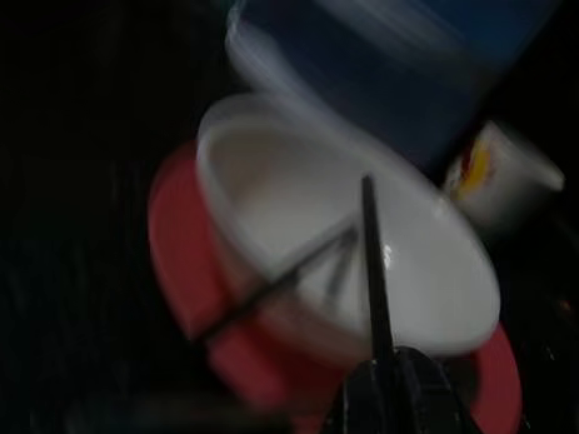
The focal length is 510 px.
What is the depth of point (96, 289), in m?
0.184
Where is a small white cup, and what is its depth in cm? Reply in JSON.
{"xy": [507, 174], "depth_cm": 40.7}
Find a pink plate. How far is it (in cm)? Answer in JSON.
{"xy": [183, 262], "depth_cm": 19.8}
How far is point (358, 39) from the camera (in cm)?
40.0
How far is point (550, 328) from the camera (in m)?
0.403
